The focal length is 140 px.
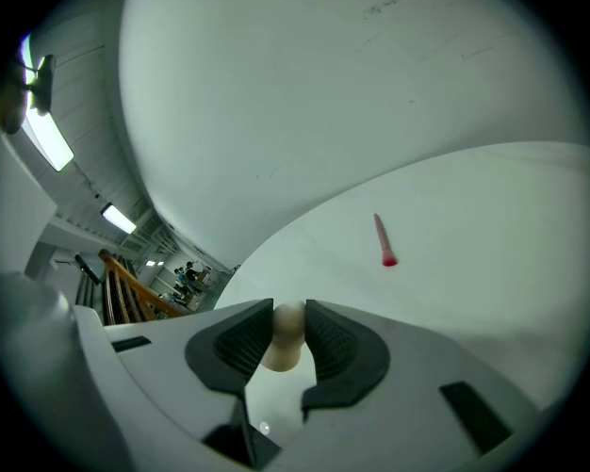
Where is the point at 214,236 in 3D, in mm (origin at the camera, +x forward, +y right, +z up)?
(1416, -867, -3)

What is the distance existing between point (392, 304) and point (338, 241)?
0.537ft

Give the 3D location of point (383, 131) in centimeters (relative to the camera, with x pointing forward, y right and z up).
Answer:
(24.3, 19.6, 22.9)

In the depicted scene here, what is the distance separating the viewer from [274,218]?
0.678m

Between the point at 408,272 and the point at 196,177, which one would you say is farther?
the point at 196,177

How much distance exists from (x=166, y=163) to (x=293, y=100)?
1006 mm

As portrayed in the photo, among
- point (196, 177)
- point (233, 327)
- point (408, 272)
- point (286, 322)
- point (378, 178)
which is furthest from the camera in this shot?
point (196, 177)

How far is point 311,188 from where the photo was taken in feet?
1.502

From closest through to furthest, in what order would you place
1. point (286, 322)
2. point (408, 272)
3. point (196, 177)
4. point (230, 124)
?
point (286, 322), point (408, 272), point (230, 124), point (196, 177)

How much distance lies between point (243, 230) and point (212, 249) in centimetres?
147.6

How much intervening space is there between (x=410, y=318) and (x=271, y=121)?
49.3cm

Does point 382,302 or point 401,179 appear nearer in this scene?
point 382,302

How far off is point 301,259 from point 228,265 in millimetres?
2587

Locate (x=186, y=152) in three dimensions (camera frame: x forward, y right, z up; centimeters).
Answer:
(55.0, -55.0, 42.2)

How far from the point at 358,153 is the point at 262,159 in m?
0.306

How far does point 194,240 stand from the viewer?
235.7cm

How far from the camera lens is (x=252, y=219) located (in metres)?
0.789

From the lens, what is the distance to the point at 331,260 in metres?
0.271

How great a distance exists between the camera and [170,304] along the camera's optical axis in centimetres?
197.1

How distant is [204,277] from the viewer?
4.330 metres

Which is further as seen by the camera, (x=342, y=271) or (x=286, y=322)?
(x=342, y=271)

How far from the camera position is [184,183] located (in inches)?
32.11

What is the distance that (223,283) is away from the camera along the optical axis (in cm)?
385.6
